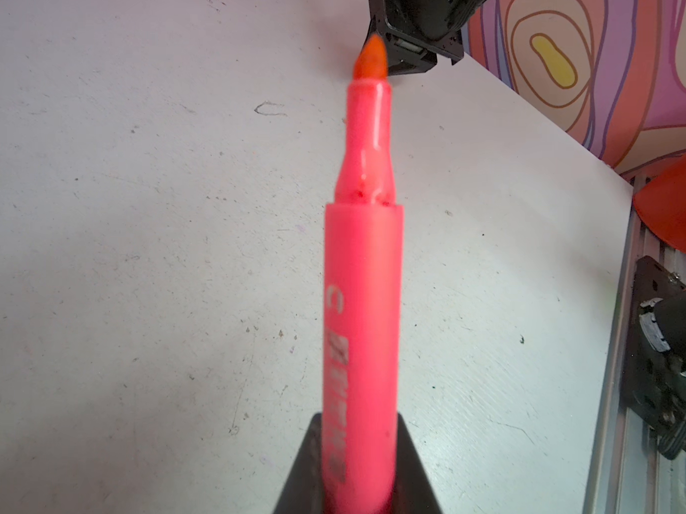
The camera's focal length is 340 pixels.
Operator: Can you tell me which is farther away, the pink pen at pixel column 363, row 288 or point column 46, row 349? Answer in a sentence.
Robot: When the pink pen at pixel column 363, row 288 and point column 46, row 349 are compared by camera distance, the farther is point column 46, row 349.
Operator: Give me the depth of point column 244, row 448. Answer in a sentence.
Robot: The distance between the lens and point column 244, row 448 is 7.1 inches.
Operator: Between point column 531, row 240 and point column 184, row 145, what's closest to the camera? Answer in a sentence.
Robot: Comparing point column 531, row 240 with point column 184, row 145, the nearer to the camera is point column 184, row 145.
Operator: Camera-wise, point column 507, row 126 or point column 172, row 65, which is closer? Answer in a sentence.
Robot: Looking at point column 507, row 126 and point column 172, row 65, what sits nearer the lens is point column 172, row 65.
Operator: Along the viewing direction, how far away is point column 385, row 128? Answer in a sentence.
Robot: The z-distance from the camera to point column 385, row 128 is 2.3 inches.
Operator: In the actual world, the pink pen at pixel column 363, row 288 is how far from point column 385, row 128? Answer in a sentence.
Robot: The pink pen at pixel column 363, row 288 and point column 385, row 128 are 1.1 inches apart.
